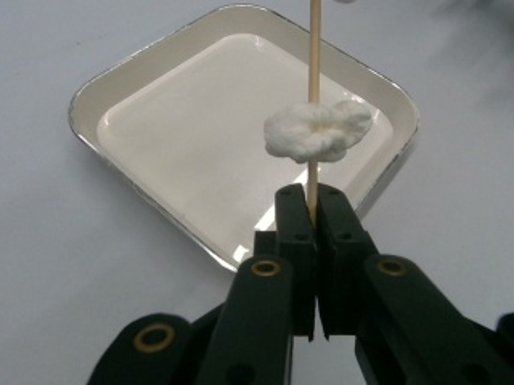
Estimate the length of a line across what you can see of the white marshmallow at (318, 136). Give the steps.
Real span: about 1.3 cm
Edges: (316, 105), (320, 161)
Span in the image = sqrt((320 - 316)^2 + (161 - 105)^2) = 56 px
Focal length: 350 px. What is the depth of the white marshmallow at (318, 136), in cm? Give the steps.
Distance = focal length * real span / span in the image = 350 * 1.3 / 56 = 8.1 cm
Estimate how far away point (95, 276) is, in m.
0.153
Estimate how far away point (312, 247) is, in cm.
7.5
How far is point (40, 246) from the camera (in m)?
0.157
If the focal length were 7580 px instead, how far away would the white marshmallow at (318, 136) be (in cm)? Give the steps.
Distance = focal length * real span / span in the image = 7580 * 1.3 / 56 = 176.0 cm
